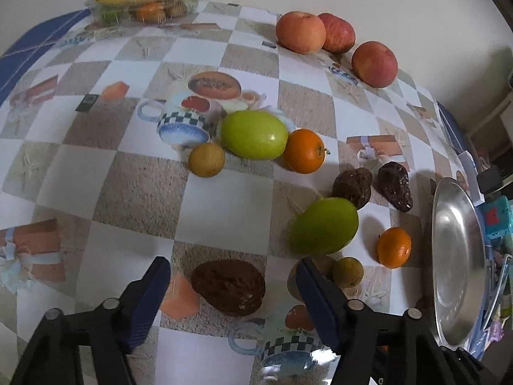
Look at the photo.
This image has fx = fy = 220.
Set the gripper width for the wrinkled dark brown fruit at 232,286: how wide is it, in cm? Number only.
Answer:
4.2
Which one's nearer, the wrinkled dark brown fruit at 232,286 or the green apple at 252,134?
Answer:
wrinkled dark brown fruit
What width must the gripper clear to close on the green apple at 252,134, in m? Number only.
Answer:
0.049
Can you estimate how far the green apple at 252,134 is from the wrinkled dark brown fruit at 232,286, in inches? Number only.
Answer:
3.9
